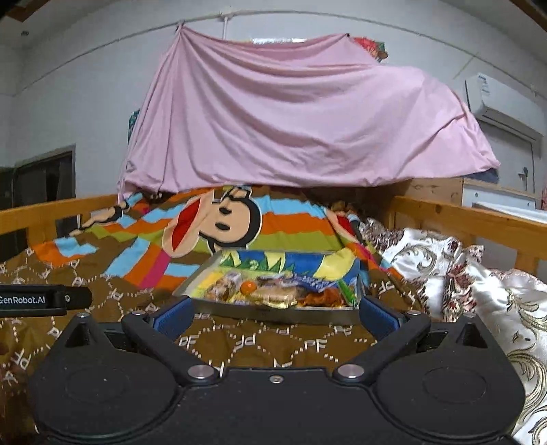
The surface at 306,275 vs the surface at 327,239: is the first one nearer the camera? True or false? Answer: true
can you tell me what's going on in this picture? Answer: a black gripper is facing a bed with a colorful cartoon blanket, a tray of colorful items sitting on it, and a pink cloth draped over something tall behind it.
For my depth test, please say which of the pink sheet at 291,130 and the point at 479,291 is the farther object. Answer: pink sheet
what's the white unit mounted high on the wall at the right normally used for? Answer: cooling or heating the room
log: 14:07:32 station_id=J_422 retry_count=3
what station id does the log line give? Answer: J_422
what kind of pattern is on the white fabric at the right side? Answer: dark swirly, leafy floral print
What's the camera-distance offset of the surface at 325,40 beyond the surface at 227,215 in inches? Digits only. Answer: 10.0
Using depth, how far is the pink sheet at 291,130 from the surface at 162,123 in inches? Digits only. Answer: 24.5
